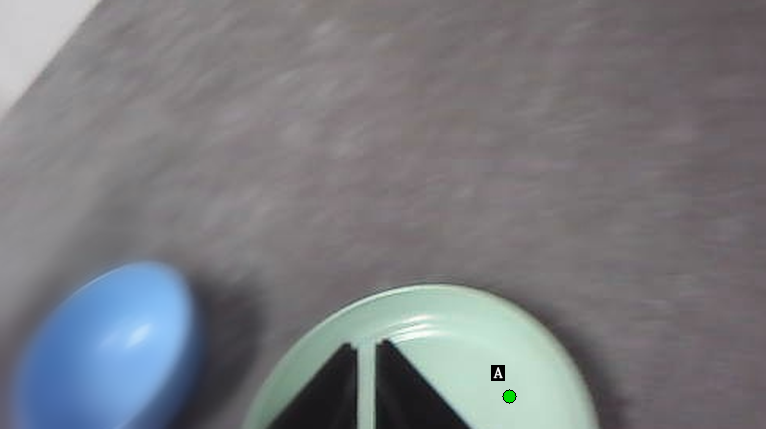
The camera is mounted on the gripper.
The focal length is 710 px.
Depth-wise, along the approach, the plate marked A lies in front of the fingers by 223 mm.
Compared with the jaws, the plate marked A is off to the right.
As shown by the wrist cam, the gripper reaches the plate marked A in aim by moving down.
